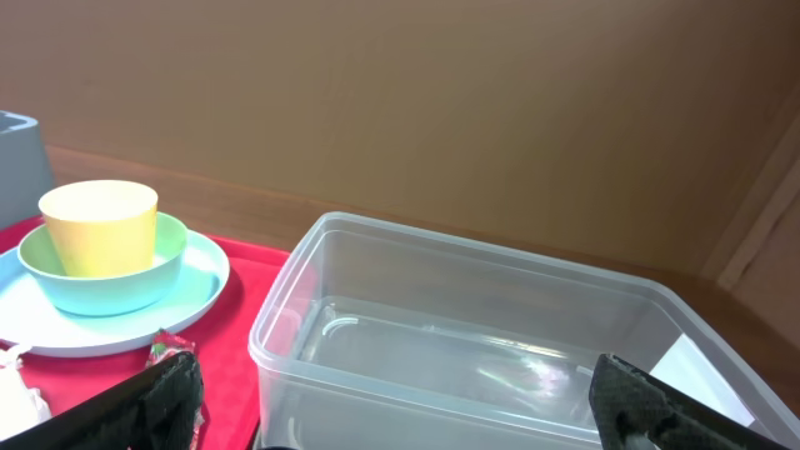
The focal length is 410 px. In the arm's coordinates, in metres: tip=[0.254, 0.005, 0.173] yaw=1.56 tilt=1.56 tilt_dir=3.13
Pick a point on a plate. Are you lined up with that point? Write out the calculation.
Plate: at (65, 335)
Going straight down, the gripper lands: below the image
Gap right in the image: about -0.217 m
Gap up in the image: about 0.162 m
Image right, in the arm's axes = (cos(yaw), sin(yaw)) = (cos(1.56), sin(1.56)) = (0.011, 1.000)
Image up, in the arm's axes = (-sin(yaw), cos(yaw)) = (-1.000, 0.011)
Move = gap right * image right + gap up * image up = -0.217 * (0.011, 1.000) + 0.162 * (-1.000, 0.011) = (-0.164, -0.215) m
New position = tip + move = (0.254, 0.005) + (-0.164, -0.215) = (0.090, -0.210) m
Distance to move = sqrt((-0.164)^2 + (-0.215)^2) = 0.270 m
Lined up (within 0.02 m)? 0.270 >= 0.02, so no
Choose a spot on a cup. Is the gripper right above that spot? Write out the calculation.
Cup: at (98, 213)
Going straight down, the gripper lands: below the image
Gap right in the image: about -0.211 m
Gap up in the image: about 0.202 m
Image right, in the arm's axes = (cos(yaw), sin(yaw)) = (cos(1.56), sin(1.56)) = (0.011, 1.000)
Image up, in the arm's axes = (-sin(yaw), cos(yaw)) = (-1.000, 0.011)
Move = gap right * image right + gap up * image up = -0.211 * (0.011, 1.000) + 0.202 * (-1.000, 0.011) = (-0.204, -0.209) m
New position = tip + move = (0.254, 0.005) + (-0.204, -0.209) = (0.050, -0.204) m
Distance to move = sqrt((-0.204)^2 + (-0.209)^2) = 0.292 m
Lined up (within 0.02 m)? 0.292 >= 0.02, so no
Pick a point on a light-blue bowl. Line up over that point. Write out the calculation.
Light-blue bowl: at (113, 295)
Going straight down, the gripper lands: below the image
Gap right in the image: about -0.191 m
Gap up in the image: about 0.180 m
Image right, in the arm's axes = (cos(yaw), sin(yaw)) = (cos(1.56), sin(1.56)) = (0.011, 1.000)
Image up, in the arm's axes = (-sin(yaw), cos(yaw)) = (-1.000, 0.011)
Move = gap right * image right + gap up * image up = -0.191 * (0.011, 1.000) + 0.180 * (-1.000, 0.011) = (-0.182, -0.189) m
New position = tip + move = (0.254, 0.005) + (-0.182, -0.189) = (0.072, -0.184) m
Distance to move = sqrt((-0.182)^2 + (-0.189)^2) = 0.262 m
Lined up to begin with (within 0.02 m)? 0.262 >= 0.02, so no
